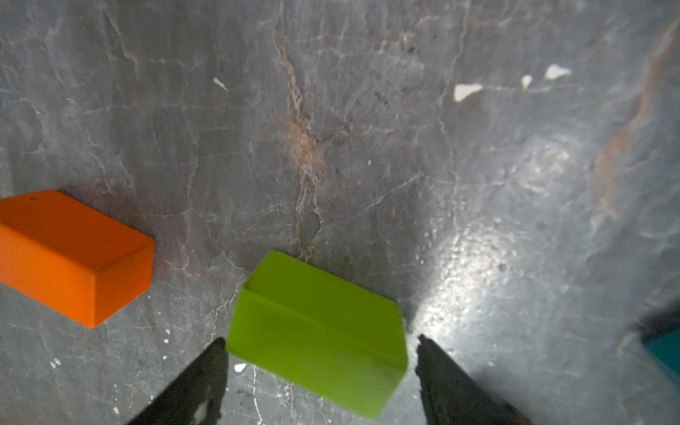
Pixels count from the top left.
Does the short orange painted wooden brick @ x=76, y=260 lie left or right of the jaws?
Left
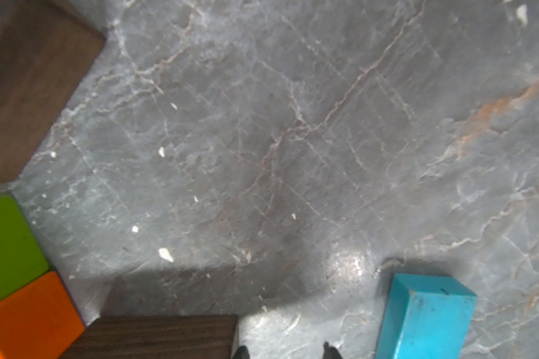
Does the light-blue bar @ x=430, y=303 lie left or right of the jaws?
Right
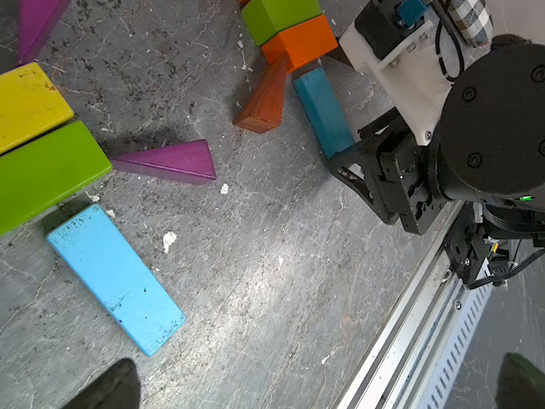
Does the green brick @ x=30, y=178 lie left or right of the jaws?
Left
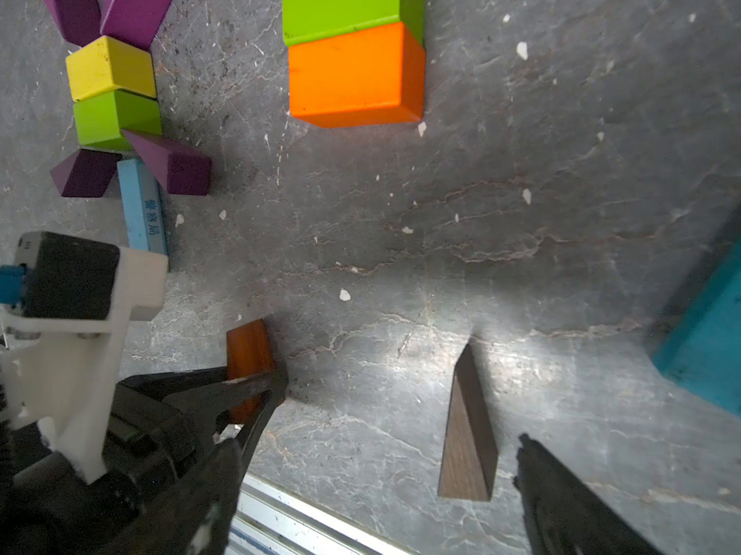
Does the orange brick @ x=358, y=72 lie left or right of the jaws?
Left
